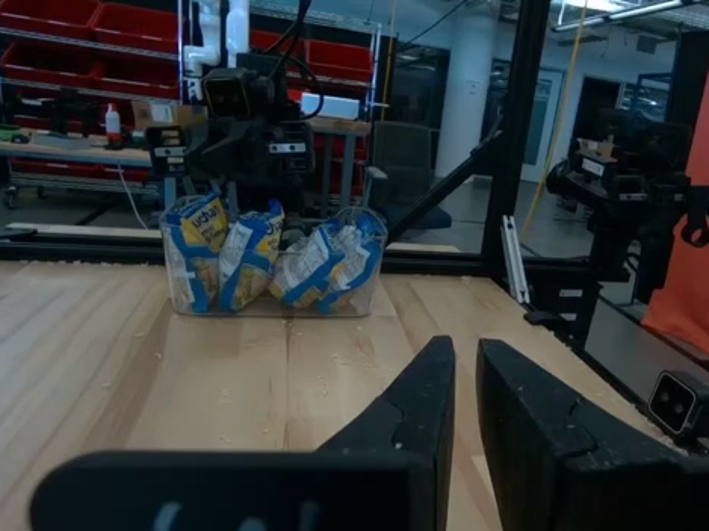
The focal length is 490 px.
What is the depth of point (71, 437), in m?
0.348
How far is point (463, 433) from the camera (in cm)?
41.5
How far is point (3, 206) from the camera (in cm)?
343.0
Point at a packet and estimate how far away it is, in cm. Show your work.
Position in the image: (251, 247)
Edges: (222, 248), (275, 261)
Size in the image = sqrt((275 - 222)**2 + (261 - 248)**2) = 55 px
Actual size ~ 5.8 cm
Depth = focal length * actual size / size in the image = 490 * 5.8 / 55 = 51.7 cm
